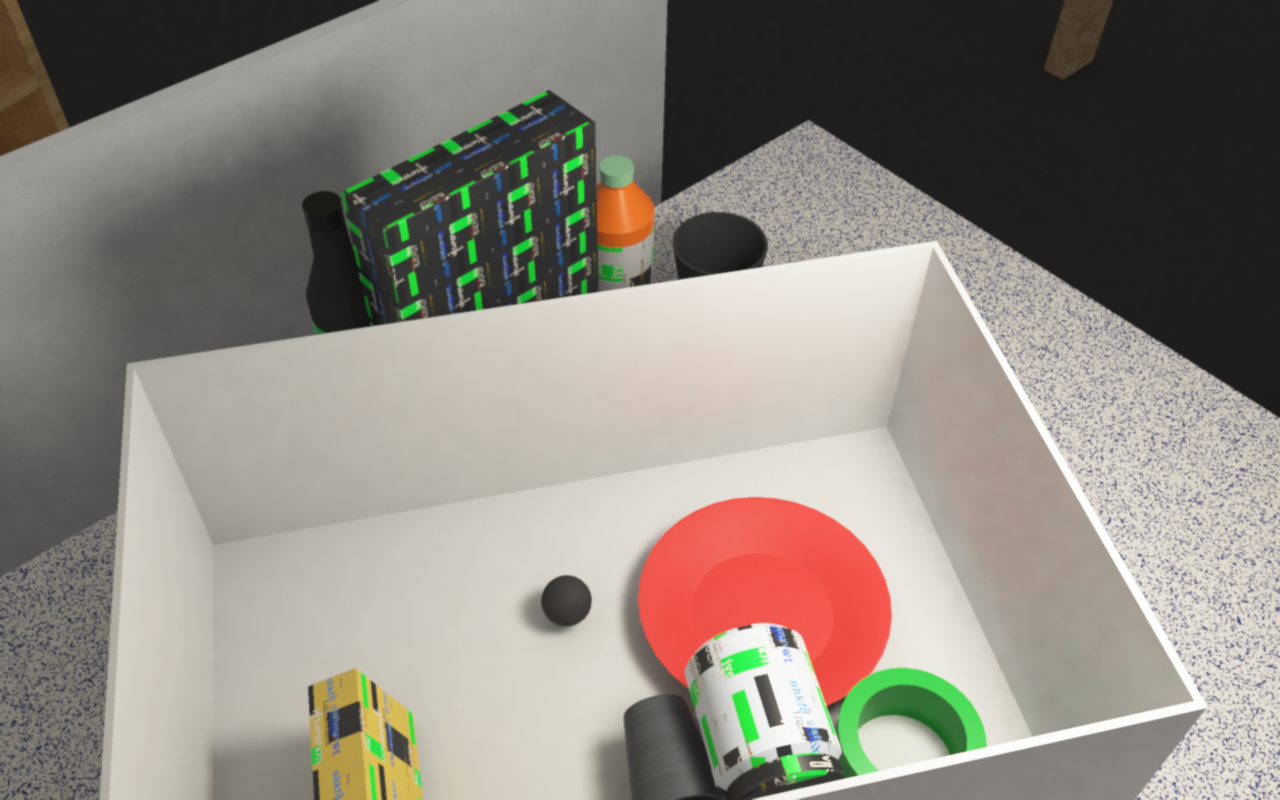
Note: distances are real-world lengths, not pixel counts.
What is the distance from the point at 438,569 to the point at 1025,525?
45.9cm

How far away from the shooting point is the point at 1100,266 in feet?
7.910

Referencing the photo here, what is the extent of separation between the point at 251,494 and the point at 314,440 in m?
0.079

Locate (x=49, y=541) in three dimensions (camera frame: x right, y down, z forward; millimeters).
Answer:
(-654, 157, 1347)

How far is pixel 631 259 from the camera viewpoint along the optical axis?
112.5 cm

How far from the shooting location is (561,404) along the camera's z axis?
0.973 m

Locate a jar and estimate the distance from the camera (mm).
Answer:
(762,713), 786 mm

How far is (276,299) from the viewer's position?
1.364m

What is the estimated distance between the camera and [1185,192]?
8.415 feet

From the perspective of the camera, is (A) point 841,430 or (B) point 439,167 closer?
(B) point 439,167

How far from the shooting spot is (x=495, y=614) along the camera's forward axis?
965 millimetres

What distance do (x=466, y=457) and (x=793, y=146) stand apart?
59.2cm

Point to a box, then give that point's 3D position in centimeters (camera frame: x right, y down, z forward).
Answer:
(482, 218), at (-12.2, -14.1, 94.3)

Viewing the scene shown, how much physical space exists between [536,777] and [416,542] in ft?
0.759

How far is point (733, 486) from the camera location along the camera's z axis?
105.1cm

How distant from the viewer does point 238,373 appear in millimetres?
868

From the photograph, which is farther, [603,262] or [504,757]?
[603,262]

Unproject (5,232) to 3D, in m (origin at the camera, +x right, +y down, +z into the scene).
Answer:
(-0.572, -0.151, 1.096)

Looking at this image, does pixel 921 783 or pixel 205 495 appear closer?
pixel 921 783
